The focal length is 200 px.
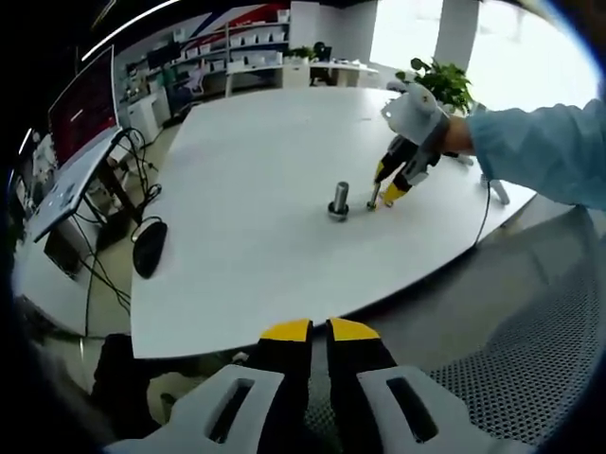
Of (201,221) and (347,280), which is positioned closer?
(347,280)

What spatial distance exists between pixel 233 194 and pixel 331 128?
396 millimetres

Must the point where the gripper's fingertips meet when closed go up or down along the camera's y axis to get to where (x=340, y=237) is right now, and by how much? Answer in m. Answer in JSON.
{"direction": "up", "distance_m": 0.037}

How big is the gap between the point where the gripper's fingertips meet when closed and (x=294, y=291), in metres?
0.146

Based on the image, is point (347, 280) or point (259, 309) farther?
point (347, 280)

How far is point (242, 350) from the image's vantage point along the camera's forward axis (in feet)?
0.709

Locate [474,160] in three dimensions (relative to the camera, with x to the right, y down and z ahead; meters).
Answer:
(0.646, -0.283, 0.586)

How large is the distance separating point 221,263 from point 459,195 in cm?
56.0

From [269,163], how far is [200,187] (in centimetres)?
17.2

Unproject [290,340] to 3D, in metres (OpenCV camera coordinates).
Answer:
(-0.012, 0.051, 0.082)

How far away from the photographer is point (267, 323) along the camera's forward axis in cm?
23.5

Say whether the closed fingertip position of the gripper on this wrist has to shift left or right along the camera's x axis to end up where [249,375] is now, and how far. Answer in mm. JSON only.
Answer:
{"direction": "left", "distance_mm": 21}

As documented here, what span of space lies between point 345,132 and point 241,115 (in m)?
0.424

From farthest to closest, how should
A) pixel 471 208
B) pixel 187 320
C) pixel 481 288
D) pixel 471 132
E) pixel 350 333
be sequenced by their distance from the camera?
pixel 471 208 > pixel 481 288 > pixel 187 320 > pixel 471 132 > pixel 350 333

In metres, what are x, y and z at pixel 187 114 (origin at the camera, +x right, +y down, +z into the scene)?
(-2.623, -2.343, 2.953)

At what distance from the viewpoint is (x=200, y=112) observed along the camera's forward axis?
2.476ft

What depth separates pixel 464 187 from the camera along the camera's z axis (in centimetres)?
44.8

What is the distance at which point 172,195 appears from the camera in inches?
14.74

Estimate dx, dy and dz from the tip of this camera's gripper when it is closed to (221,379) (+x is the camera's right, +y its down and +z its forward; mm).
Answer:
(-31, 2, -75)

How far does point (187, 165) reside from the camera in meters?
0.446

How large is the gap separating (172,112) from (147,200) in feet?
14.026

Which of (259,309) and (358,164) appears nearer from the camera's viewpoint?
(259,309)

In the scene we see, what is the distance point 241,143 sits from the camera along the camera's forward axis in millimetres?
509

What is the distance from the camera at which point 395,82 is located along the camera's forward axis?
256.9cm

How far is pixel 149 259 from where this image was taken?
255mm

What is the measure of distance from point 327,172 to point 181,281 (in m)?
0.359

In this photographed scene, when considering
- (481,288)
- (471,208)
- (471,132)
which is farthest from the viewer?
(471,208)
